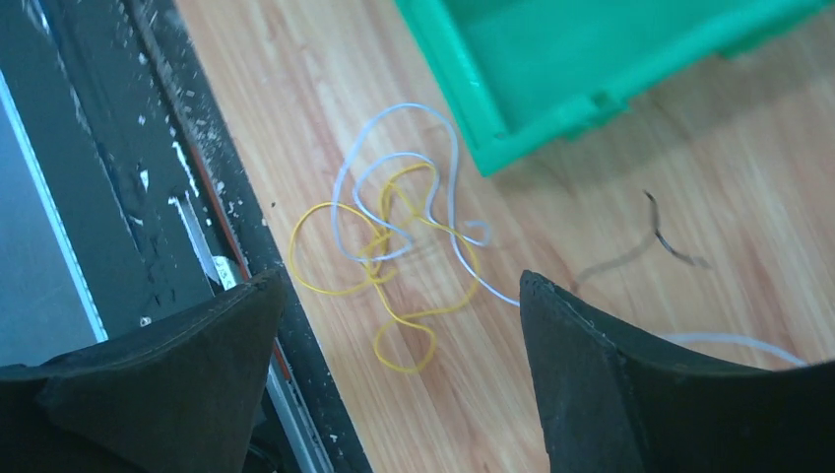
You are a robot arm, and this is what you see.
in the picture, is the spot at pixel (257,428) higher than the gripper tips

No.

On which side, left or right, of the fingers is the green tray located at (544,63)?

Right.

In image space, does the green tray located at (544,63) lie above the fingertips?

Yes.

